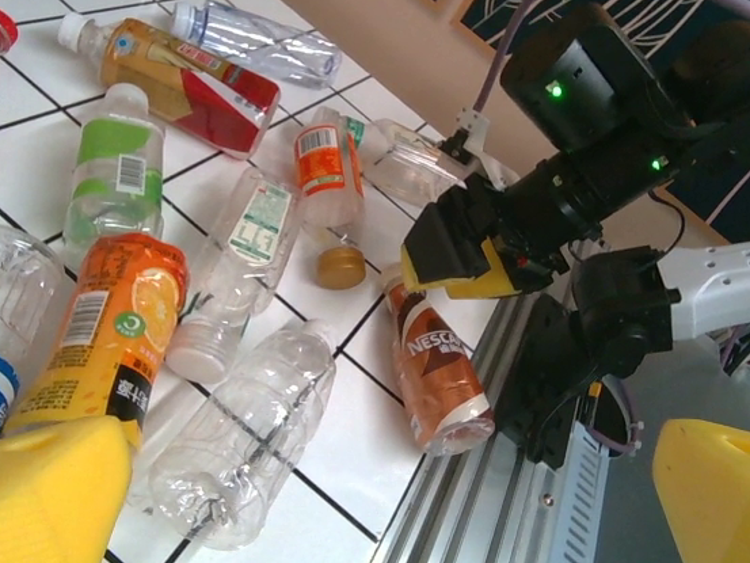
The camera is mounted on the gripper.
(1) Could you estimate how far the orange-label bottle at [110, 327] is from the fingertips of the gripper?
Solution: Measured at the fingertips, my distance to the orange-label bottle at [110, 327] is 241 mm.
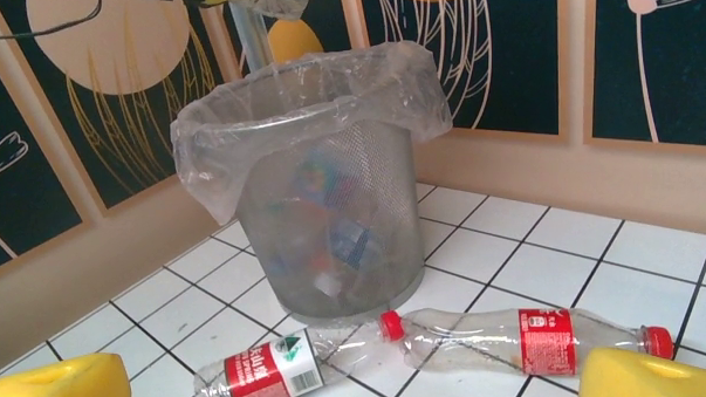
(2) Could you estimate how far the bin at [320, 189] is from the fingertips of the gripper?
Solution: Measured at the fingertips, my distance to the bin at [320, 189] is 379 mm.
